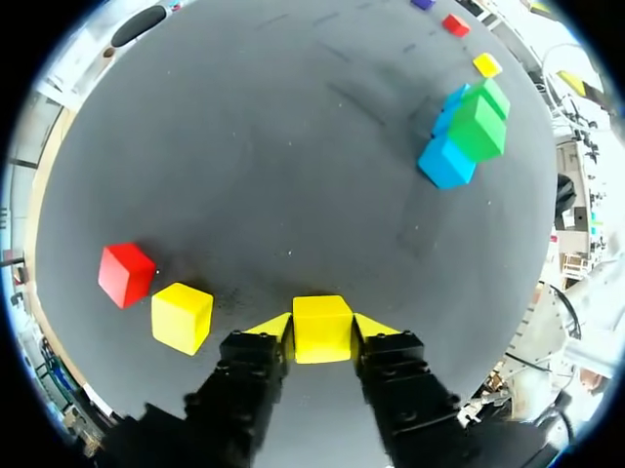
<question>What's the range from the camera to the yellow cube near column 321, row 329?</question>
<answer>~0.10 m</answer>
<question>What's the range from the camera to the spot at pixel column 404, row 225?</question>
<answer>~0.13 m</answer>
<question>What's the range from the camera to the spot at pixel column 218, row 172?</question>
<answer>~0.11 m</answer>
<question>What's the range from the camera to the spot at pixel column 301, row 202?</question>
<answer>~0.12 m</answer>
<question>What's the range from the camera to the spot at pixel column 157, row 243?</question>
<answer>~0.11 m</answer>
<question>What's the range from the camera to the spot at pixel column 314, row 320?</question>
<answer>~0.10 m</answer>
